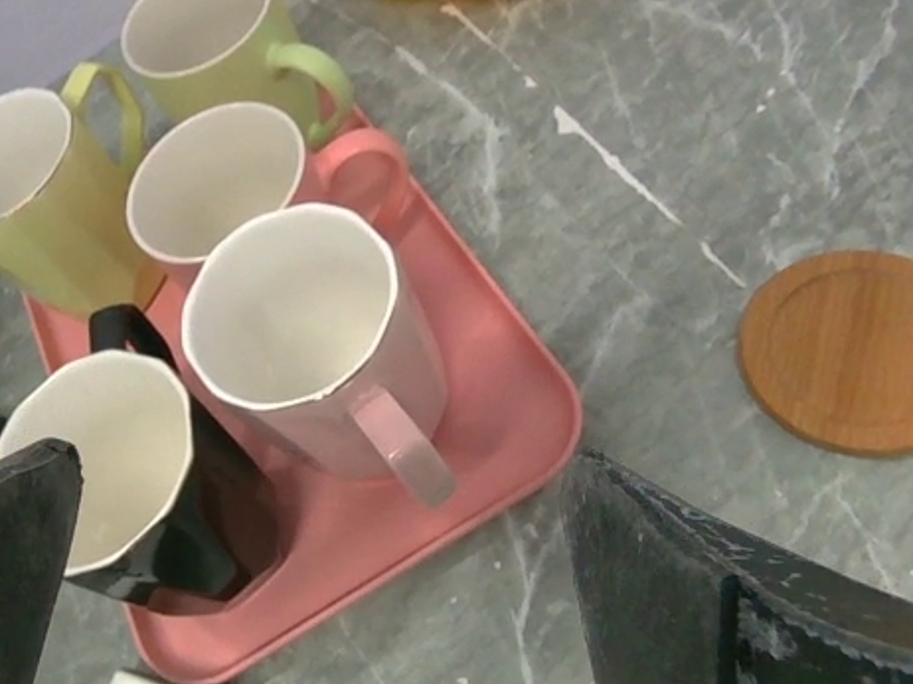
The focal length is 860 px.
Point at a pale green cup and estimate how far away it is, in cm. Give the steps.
Location: (226, 56)
Opposite edges: (170, 115), (291, 22)
Apparent size = sqrt((291 - 170)^2 + (115 - 22)^2) = 153 px
Actual size ≈ 7.4 cm
Depth = focal length * actual size / apparent size = 860 * 7.4 / 153 = 41.6 cm
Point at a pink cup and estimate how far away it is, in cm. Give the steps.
Location: (232, 165)
Opposite edges: (128, 218), (395, 139)
Apparent size = sqrt((395 - 128)^2 + (218 - 139)^2) = 278 px
Actual size ≈ 11.8 cm
Depth = focal length * actual size / apparent size = 860 * 11.8 / 278 = 36.5 cm
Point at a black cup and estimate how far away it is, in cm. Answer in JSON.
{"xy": [202, 550], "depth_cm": 30.6}
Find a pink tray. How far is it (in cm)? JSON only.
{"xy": [360, 530], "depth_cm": 37.3}
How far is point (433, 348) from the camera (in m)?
0.34
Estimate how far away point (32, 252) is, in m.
0.39
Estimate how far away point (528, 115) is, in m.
0.45
